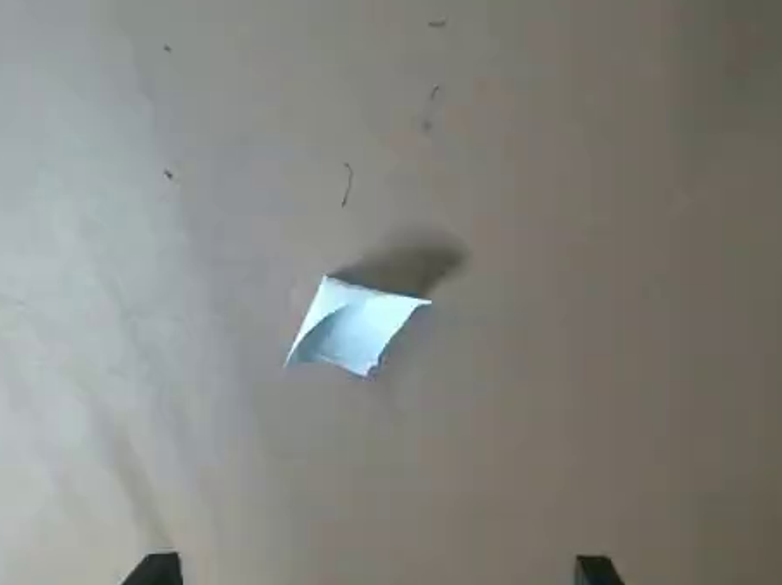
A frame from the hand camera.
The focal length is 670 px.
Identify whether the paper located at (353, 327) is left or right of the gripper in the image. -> left
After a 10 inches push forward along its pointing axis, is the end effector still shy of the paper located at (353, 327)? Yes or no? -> no
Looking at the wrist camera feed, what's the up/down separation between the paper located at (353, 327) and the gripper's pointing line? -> 1.3 inches up
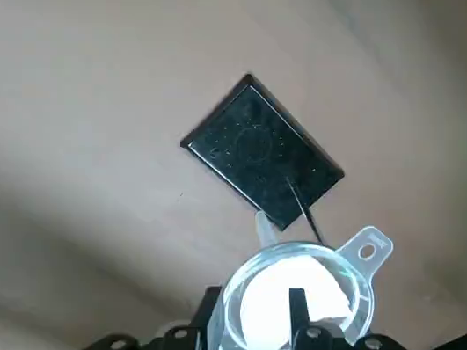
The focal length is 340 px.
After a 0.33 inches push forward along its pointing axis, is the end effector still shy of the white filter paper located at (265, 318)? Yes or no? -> yes
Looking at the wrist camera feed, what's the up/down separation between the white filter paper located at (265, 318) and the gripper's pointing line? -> 0.7 inches down
